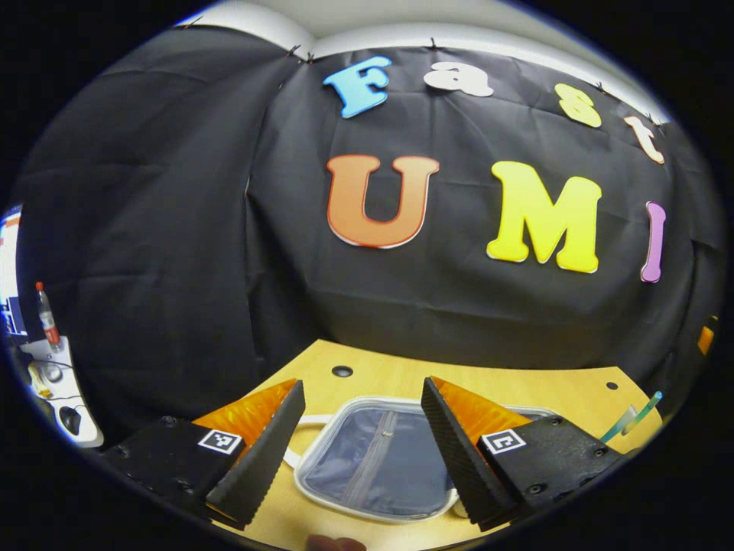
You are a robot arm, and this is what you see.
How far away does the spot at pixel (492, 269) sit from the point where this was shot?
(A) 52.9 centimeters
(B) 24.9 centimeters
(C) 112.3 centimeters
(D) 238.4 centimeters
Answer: (A)
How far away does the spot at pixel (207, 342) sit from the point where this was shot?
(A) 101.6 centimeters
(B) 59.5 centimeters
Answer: (B)
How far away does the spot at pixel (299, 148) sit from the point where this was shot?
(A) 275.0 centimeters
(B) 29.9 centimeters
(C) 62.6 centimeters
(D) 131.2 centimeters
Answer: (C)
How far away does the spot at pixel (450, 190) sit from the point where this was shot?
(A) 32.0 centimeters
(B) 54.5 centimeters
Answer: (B)
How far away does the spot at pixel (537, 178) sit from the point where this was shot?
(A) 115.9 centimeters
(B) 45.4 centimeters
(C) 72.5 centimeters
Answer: (B)
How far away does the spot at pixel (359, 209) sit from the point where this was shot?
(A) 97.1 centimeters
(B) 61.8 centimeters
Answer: (B)
